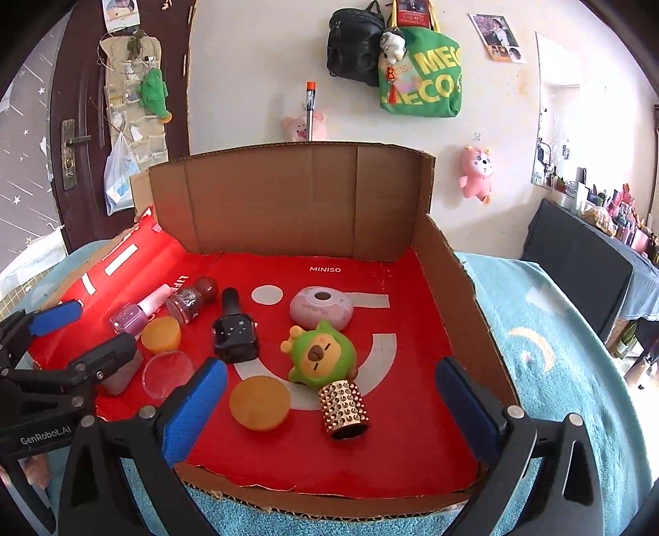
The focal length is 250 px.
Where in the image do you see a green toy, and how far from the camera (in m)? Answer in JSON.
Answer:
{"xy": [323, 356], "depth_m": 0.146}

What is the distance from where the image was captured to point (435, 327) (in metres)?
0.18

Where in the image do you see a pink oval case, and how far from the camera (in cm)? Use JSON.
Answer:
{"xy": [321, 309], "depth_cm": 19.6}

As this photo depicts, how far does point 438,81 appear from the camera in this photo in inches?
24.11

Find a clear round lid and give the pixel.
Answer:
[167,373]

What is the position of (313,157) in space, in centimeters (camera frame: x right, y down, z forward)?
(-1.7, -13.5, 23.9)

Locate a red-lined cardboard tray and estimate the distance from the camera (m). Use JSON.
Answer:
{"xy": [412, 432], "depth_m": 0.130}

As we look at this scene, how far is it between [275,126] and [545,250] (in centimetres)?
137.8

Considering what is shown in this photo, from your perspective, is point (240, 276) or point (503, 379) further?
point (240, 276)

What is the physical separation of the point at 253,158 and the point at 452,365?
0.27 meters

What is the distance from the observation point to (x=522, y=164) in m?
0.82

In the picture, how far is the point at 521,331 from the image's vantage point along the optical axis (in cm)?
20.7

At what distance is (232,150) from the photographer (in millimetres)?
238

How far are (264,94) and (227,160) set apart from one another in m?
0.98

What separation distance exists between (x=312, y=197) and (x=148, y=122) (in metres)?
1.05

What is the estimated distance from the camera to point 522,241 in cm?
103.0

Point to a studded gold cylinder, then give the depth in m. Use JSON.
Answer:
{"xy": [344, 407], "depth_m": 0.126}

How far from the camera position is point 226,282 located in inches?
10.16

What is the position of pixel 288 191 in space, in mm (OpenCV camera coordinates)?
(-46, -105, 264)

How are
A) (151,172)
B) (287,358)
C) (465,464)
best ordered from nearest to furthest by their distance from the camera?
(465,464), (287,358), (151,172)

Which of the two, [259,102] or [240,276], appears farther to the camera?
[259,102]

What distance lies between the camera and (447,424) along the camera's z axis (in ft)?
0.42
